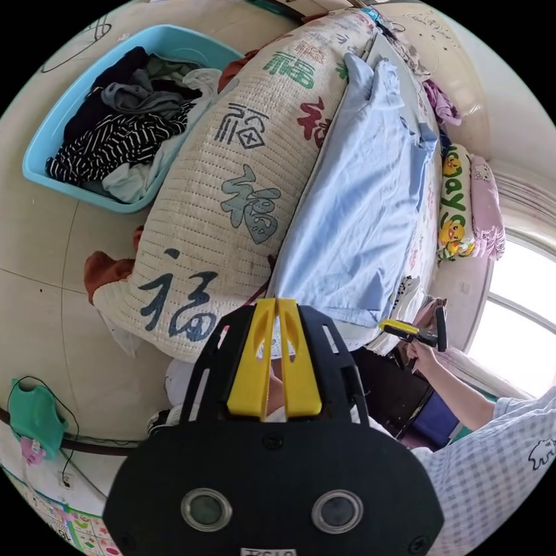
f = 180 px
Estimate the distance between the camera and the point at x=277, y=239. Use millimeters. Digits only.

303

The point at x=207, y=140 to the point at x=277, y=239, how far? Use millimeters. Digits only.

192

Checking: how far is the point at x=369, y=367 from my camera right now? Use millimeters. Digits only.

1329

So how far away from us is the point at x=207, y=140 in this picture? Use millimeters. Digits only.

219

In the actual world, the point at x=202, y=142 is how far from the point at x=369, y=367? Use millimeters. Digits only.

1708

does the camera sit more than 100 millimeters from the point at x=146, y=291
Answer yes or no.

Yes.

